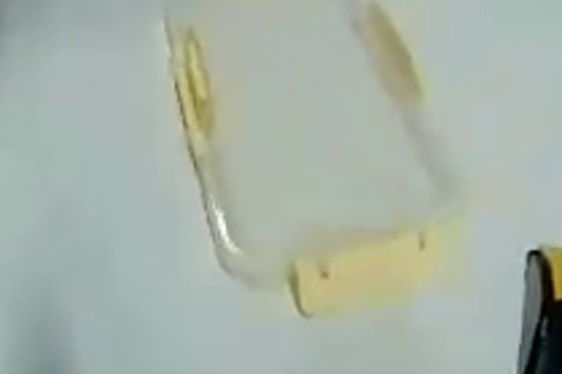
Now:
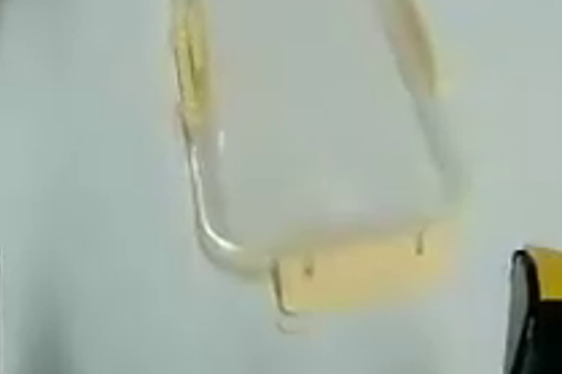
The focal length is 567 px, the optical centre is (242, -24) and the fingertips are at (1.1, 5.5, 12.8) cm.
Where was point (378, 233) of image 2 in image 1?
[382, 234]
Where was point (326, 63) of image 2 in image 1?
[318, 88]
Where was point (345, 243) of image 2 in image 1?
[353, 246]
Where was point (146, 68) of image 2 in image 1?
[146, 107]
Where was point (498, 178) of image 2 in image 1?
[492, 179]
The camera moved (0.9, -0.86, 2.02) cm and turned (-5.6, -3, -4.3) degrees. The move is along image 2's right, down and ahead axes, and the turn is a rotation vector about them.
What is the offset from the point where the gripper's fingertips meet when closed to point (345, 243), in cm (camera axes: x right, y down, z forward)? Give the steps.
In image 1: (353, 246)
Lens distortion: significant, but it mostly cancels in the depth
With the camera's turn undone = (353, 246) rotated by (5.6, 3, 4.3) degrees = (361, 192)
Disparity in y = 192 - 243 = -51 px
Pixels from centre = 192 - (-24) = 216 px
Depth = (focal length · move down - pixels from centre · move ahead) / disparity = (567 · (-0.86) - 216 · 2.02) / (-51) = (-487.62 - 436.32) / (-51) = -923.94 / (-51) = 18.1 cm
Right of the camera ≈ 3.6 cm
Down from the camera ≈ 9.4 cm
Offset = (right, down, depth) - fingertips = (3.6, 9.4, 18.1) - (1.1, 5.5, 12.8) = (2.5, 3.9, 5.3) cm
If I closed now, would that point be between the fingertips? no
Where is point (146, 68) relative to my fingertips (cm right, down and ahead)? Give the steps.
In image 1: (146, 107)
Lens distortion: small
With the camera's turn undone = (146, 107) rotated by (5.6, 3, 4.3) degrees = (170, 43)
Disparity in y = 43 - 68 = -25 px
Pixels from centre = 43 - (-24) = 67 px
Depth = (focal length · move down - pixels from centre · move ahead) / disparity = (567 · (-0.86) - 67 · 2.02) / (-25) = (-487.62 - 135.34) / (-25) = -622.96 / (-25) = 24.9 cm
Right of the camera = (x - centre x) · depth / focal length = (146 - 242) · 24.9 / 567 = -4.2 cm
Down from the camera = (y - centre y) · depth / focal length = (68 - (-24)) · 24.9 / 567 = 4.0 cm
Offset = (right, down, depth) - fingertips = (-4.2, 4.0, 24.9) - (1.1, 5.5, 12.8) = (-5.3, -1.5, 12.1) cm
If I closed now, would that point be between the fingertips? no
